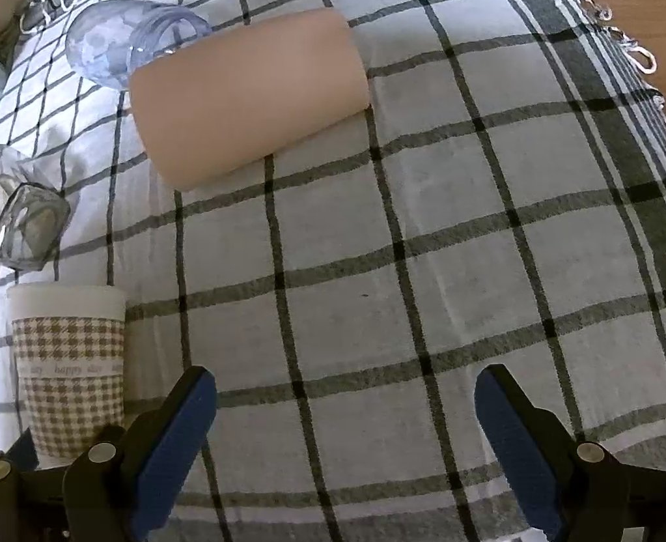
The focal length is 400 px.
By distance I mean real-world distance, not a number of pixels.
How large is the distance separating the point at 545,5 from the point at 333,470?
29.9cm

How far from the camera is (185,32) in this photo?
0.202 m

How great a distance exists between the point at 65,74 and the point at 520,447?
461 mm

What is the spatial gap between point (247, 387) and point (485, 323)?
11.5 centimetres

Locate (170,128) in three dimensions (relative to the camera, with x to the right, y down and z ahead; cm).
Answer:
(-7.3, -6.3, 16.0)

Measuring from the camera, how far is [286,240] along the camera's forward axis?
19.8 cm

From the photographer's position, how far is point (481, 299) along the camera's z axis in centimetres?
16.8

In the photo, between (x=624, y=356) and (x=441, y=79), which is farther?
(x=441, y=79)

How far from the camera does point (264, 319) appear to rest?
19.0 centimetres

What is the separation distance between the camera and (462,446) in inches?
6.06

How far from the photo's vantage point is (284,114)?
0.172 metres

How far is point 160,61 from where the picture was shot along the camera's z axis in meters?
0.161

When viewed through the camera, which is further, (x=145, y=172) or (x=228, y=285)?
(x=145, y=172)

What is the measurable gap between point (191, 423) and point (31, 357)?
4.91 inches

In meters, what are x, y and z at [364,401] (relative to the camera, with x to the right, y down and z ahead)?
(0.014, 0.057, 0.170)

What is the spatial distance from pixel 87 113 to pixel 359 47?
22.9cm

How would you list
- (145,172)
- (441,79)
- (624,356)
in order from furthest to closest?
(145,172) > (441,79) > (624,356)

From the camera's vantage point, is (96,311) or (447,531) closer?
(447,531)

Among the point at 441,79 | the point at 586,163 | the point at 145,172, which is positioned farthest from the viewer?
the point at 145,172

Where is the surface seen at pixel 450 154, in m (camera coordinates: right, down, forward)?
(0.058, -0.058, 0.187)

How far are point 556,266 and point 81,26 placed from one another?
1.110 feet

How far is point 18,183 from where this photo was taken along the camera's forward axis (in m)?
0.201

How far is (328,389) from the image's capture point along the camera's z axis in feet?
0.574
